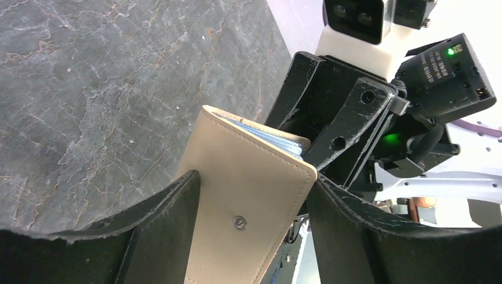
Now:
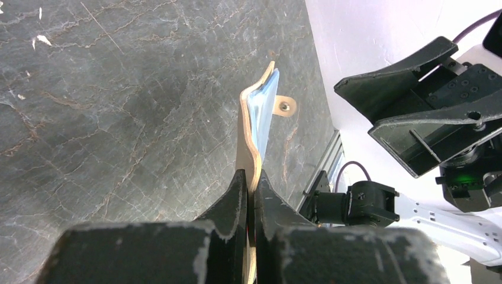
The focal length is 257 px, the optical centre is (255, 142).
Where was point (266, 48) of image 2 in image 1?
[200, 27]
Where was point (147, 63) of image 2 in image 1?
[6, 96]
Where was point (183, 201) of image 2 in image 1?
hidden
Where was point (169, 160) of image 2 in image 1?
[80, 209]
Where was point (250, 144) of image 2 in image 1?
moved
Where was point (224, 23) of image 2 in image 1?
[129, 11]
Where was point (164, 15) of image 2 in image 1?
[21, 21]
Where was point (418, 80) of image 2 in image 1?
moved
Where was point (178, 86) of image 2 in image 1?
[72, 112]
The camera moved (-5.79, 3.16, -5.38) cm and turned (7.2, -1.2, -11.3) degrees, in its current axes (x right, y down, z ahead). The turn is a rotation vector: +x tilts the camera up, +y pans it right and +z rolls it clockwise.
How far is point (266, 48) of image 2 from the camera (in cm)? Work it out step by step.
In image 1: (200, 27)
Lens distortion: small
With the camera's turn undone = (200, 27) rotated by (-7.2, 1.2, 11.3) degrees = (227, 57)
Parallax in x = 227 − 266 = -39 px
Pixels from centre = 227 − 255 = -28 px
Depth = (focal length × move right − pixels from centre × move ahead) / parallax = (257 × (-5.79) − (-28) × (-5.38)) / (-39) = (-1488.03 − 150.64) / (-39) = -1638.67 / (-39) = 42.0 cm
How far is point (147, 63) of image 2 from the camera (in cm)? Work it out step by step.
In image 1: (6, 96)
Lens distortion: small
With the camera's turn undone = (6, 96) rotated by (-7.2, 1.2, 11.3) degrees = (32, 84)
Parallax in x = 32 − 147 = -115 px
Pixels from centre = 32 − 255 = -223 px
Depth = (focal length × move right − pixels from centre × move ahead) / parallax = (257 × (-5.79) − (-223) × (-5.38)) / (-115) = (-1488.03 − 1199.74) / (-115) = -2687.77 / (-115) = 23.4 cm
